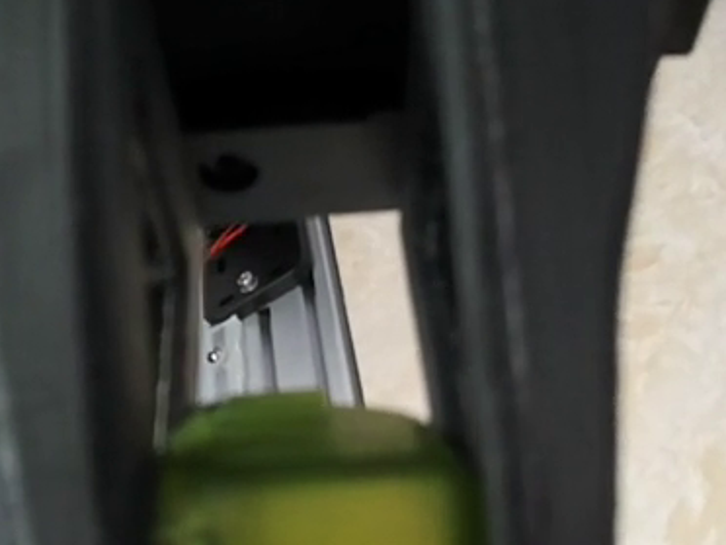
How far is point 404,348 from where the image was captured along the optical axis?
1.540ft

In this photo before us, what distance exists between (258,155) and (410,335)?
0.362 meters

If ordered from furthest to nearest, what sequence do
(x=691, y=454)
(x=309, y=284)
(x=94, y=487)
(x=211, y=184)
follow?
1. (x=309, y=284)
2. (x=691, y=454)
3. (x=211, y=184)
4. (x=94, y=487)

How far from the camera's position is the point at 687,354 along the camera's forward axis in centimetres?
37.6

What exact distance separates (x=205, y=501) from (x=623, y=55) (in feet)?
0.137

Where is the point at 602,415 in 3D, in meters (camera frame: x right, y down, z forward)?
(0.015, 0.009, 0.063)

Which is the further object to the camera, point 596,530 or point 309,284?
point 309,284

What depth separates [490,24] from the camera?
0.221 ft

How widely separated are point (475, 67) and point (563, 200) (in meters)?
0.011

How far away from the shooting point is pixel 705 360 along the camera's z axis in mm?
370

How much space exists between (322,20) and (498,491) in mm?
60

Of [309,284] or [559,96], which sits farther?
[309,284]

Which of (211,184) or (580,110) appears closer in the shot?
(580,110)

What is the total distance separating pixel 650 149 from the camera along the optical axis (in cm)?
46.1

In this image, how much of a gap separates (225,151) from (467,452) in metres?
0.059

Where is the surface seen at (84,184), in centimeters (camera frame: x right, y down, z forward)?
(-1.8, -0.6, 6.4)

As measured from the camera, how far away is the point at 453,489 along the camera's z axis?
65mm

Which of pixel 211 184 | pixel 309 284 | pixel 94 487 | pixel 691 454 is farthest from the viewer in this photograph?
pixel 309 284

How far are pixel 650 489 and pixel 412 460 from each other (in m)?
0.307

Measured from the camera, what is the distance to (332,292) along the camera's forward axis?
0.528 m

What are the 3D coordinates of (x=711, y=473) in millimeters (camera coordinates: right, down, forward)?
(123, 70, 337)

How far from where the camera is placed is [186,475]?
0.066m

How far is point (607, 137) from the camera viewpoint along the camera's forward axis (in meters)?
0.066
